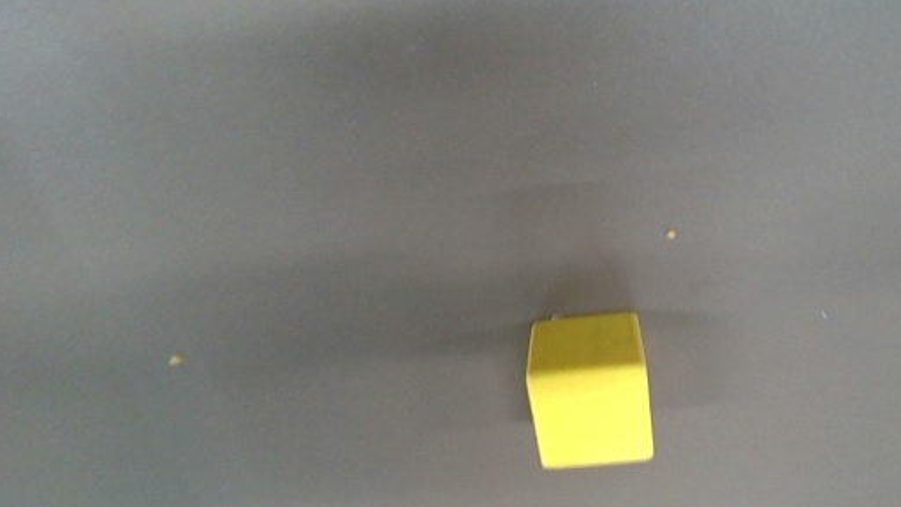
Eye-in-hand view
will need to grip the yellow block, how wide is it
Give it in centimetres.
4.9 cm
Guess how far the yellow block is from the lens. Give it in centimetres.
27.7 cm
